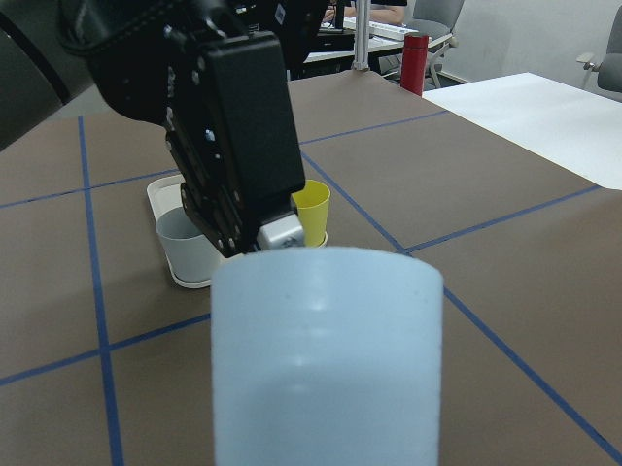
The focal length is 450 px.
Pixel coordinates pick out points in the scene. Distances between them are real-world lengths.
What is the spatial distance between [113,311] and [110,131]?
0.603 metres

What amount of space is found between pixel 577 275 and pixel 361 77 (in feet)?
2.949

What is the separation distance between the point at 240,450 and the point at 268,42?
0.147 metres

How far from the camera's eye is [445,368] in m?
0.472

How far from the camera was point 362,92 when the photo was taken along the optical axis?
1.187 m

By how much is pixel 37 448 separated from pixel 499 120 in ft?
4.184

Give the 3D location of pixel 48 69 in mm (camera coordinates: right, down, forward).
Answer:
(-154, -95, 262)

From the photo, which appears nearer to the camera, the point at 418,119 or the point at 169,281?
the point at 169,281

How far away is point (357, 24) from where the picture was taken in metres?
1.270

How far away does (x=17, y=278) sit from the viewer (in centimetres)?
60.8

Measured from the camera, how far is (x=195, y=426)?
0.424 meters

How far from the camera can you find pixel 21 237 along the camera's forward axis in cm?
68.5

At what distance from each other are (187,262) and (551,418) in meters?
0.425

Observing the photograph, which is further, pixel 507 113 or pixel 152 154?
pixel 507 113

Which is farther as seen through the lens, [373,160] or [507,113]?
[507,113]

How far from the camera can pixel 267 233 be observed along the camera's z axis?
0.199 metres

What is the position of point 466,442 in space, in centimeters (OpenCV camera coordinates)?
(14.0, 19.0, 40.5)

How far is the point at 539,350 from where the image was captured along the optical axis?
48.5cm

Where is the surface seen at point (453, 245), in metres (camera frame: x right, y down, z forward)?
(0.201, 0.019, 0.641)

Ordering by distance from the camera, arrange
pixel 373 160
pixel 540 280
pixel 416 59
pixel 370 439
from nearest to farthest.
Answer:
pixel 370 439, pixel 540 280, pixel 373 160, pixel 416 59

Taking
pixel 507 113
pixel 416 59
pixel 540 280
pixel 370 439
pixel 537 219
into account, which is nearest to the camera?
pixel 370 439

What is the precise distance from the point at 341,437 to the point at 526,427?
36.2 centimetres

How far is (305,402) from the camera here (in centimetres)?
13.1
